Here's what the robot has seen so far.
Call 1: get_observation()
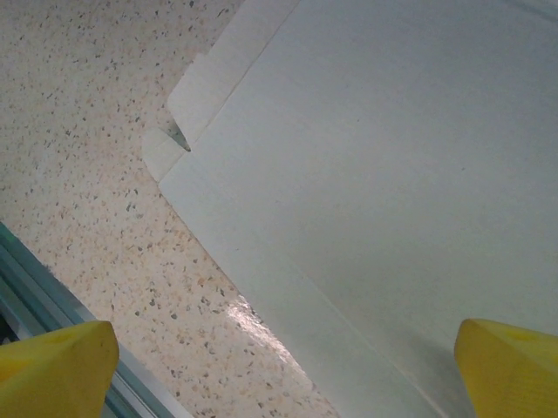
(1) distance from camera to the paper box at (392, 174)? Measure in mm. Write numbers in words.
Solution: One hundred thirty-six millimetres.
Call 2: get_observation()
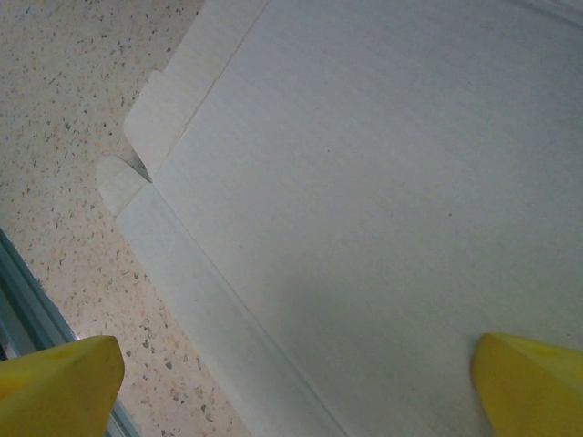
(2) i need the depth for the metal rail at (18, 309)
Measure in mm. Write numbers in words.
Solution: Two hundred thirty-one millimetres.
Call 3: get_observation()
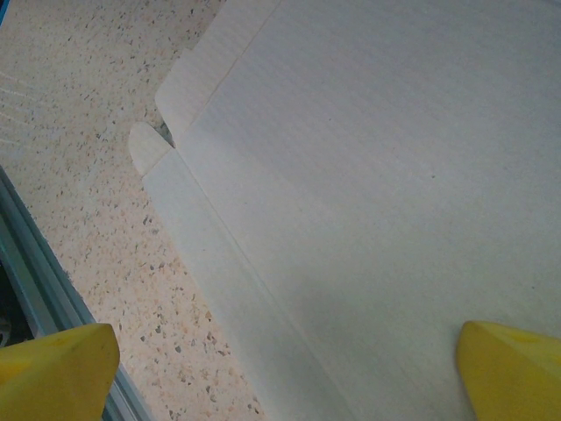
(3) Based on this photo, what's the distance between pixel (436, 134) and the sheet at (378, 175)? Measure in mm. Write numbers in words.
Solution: Twenty-three millimetres.
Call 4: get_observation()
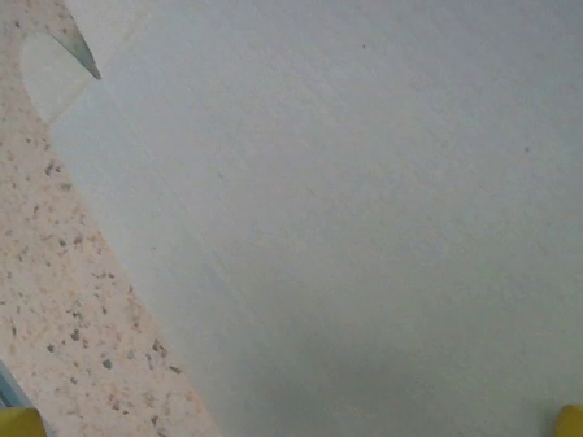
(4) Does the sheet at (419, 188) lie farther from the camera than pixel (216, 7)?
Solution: No.
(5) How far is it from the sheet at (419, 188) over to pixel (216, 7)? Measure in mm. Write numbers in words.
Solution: Eighty-one millimetres.
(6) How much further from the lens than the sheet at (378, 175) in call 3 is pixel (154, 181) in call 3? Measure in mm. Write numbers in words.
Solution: Sixty-nine millimetres.
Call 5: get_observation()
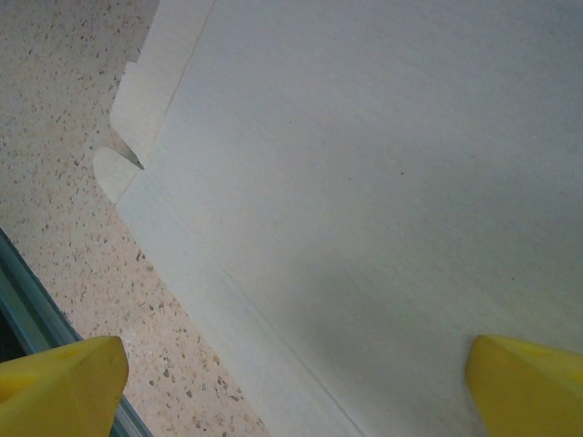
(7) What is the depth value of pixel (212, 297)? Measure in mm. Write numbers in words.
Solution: One hundred fifty millimetres.
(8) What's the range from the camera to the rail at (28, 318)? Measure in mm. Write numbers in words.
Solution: Two hundred fifty-three millimetres.
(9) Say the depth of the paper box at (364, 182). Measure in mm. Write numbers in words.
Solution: One hundred fifteen millimetres.
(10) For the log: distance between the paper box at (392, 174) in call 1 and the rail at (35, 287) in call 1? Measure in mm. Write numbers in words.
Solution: Two hundred fifty millimetres.
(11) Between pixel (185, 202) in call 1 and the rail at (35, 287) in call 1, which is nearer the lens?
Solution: Pixel (185, 202) in call 1.
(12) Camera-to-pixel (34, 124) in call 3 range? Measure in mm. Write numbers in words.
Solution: Two hundred ninety-six millimetres.
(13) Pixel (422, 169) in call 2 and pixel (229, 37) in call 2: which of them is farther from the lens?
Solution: Pixel (229, 37) in call 2.
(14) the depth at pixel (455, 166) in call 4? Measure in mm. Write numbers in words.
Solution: One hundred thirteen millimetres.
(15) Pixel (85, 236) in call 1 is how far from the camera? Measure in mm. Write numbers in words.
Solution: Two hundred fifteen millimetres.
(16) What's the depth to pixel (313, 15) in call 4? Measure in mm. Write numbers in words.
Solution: One hundred thirty-three millimetres.
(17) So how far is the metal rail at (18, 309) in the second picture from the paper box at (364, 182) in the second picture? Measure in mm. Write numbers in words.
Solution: Two hundred forty-three millimetres.
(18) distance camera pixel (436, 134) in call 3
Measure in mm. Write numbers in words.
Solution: One hundred ten millimetres.
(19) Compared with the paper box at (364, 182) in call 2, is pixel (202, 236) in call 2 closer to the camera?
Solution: No.
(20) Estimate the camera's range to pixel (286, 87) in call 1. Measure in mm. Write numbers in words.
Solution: One hundred sixty-two millimetres.
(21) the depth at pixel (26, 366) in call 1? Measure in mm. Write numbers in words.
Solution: Sixty-seven millimetres.
